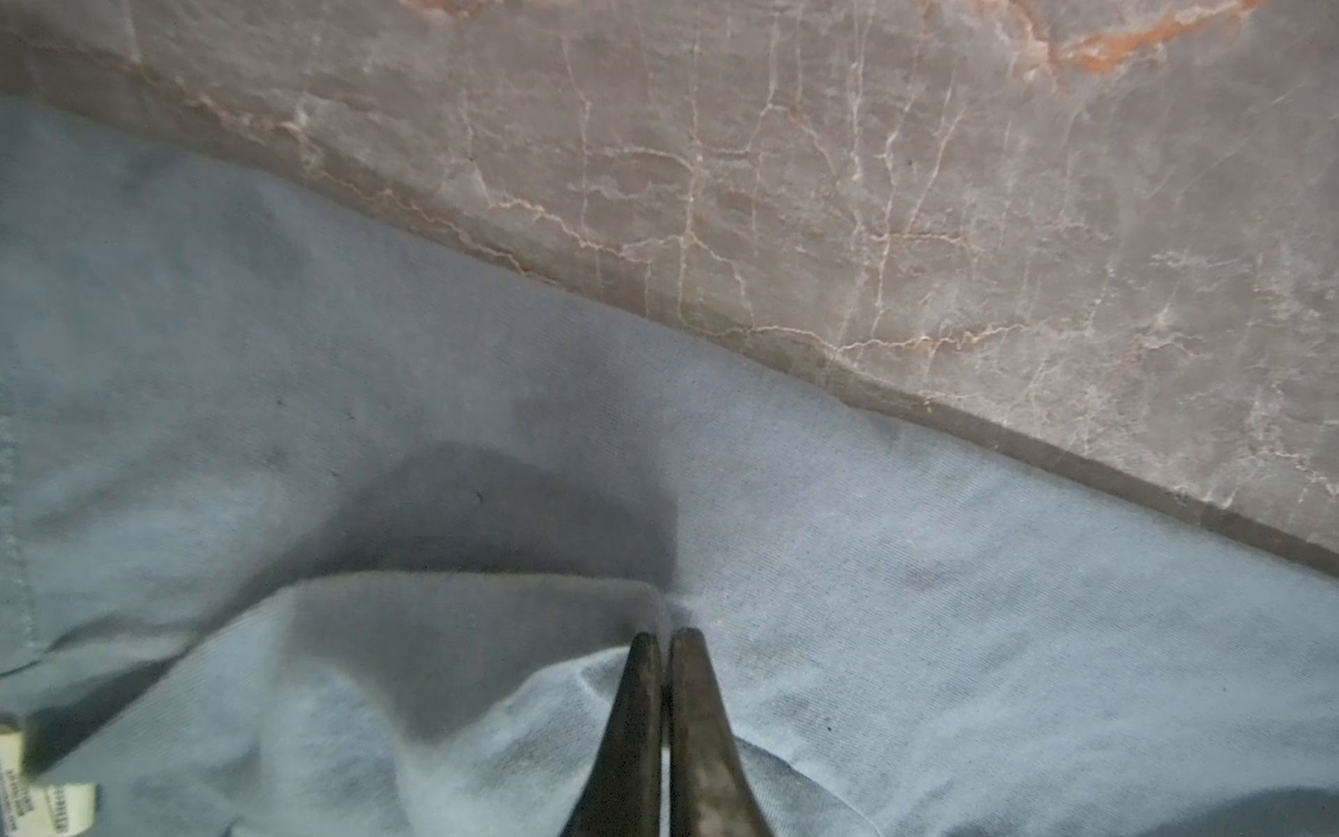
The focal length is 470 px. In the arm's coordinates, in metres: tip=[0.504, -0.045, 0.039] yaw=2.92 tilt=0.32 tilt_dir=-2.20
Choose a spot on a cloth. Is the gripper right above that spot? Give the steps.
Cloth: pixel (369, 480)
Where the gripper would land: (656, 625)
Gap right in the picture: about -0.059 m
Gap up in the picture: about 0.034 m
Picture right, in the arm's axes = (cos(yaw), sin(yaw)) = (cos(2.92), sin(2.92)) = (-0.976, 0.220)
Picture up, in the arm's axes = (-sin(yaw), cos(yaw)) = (-0.220, -0.976)
Move = gap right * picture right + gap up * picture up = -0.059 * (-0.976, 0.220) + 0.034 * (-0.220, -0.976) = (0.050, -0.046) m
New position = tip + move = (0.504, -0.045) + (0.050, -0.046) = (0.554, -0.091) m
Distance to move = sqrt(0.050^2 + (-0.046)^2) = 0.068 m
Lined up (within 0.02 m)? 0.068 >= 0.02, so no
